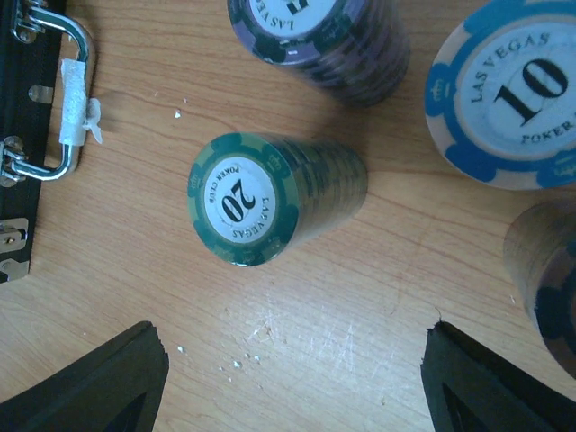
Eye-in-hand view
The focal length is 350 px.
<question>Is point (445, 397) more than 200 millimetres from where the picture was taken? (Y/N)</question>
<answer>N</answer>
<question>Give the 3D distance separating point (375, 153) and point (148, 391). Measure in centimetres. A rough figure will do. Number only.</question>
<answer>12</answer>
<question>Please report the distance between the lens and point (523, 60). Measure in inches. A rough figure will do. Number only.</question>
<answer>3</answer>
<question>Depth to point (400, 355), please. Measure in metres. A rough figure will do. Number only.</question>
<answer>0.16</answer>
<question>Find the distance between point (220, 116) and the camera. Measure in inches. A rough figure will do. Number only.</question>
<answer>7</answer>
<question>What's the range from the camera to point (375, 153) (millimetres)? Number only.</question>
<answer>151</answer>
